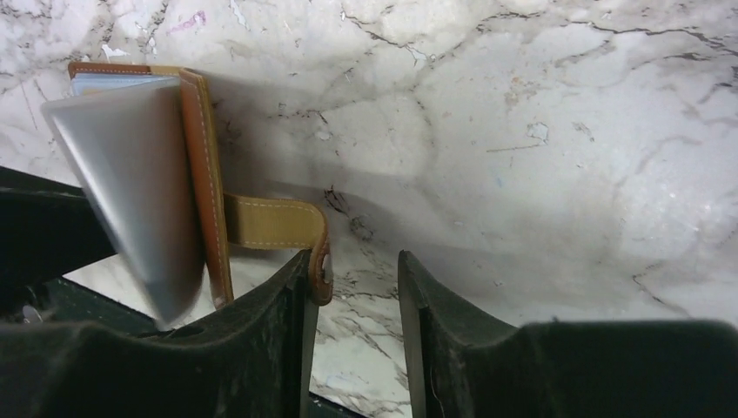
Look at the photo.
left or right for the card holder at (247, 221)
Left.
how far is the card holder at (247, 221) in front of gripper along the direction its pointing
The card holder at (247, 221) is 0.7 cm ahead.
